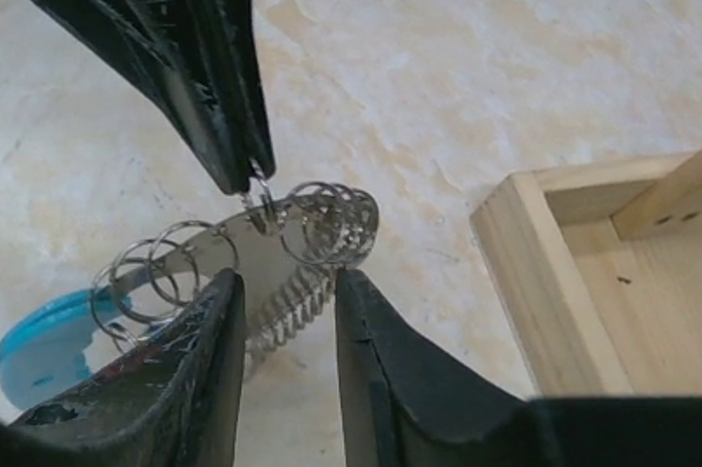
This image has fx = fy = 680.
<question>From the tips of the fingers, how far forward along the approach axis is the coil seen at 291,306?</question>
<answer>2.0 cm</answer>
